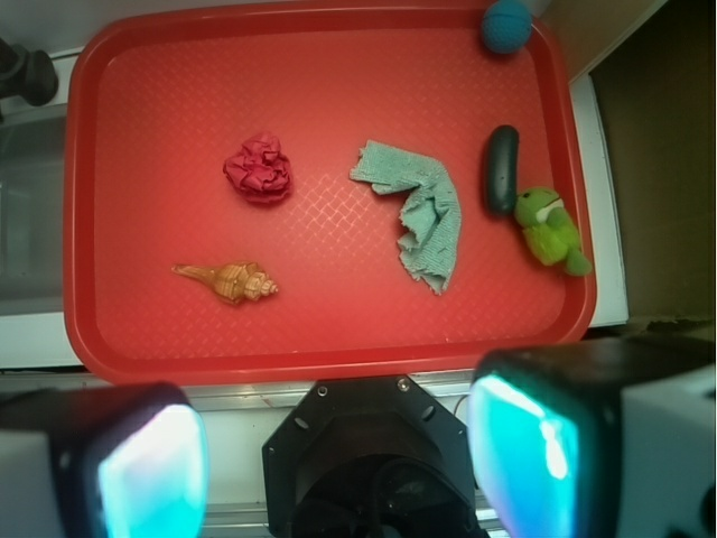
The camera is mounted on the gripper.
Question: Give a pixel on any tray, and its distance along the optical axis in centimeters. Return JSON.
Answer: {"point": [169, 112], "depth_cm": 29.0}

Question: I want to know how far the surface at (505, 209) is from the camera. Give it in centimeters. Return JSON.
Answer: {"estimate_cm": 28.0}

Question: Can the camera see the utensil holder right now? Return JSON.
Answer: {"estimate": false}

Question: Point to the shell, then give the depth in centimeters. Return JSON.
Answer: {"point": [230, 281], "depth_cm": 25.9}

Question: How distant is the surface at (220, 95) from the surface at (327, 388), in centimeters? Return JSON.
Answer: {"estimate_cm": 24.5}

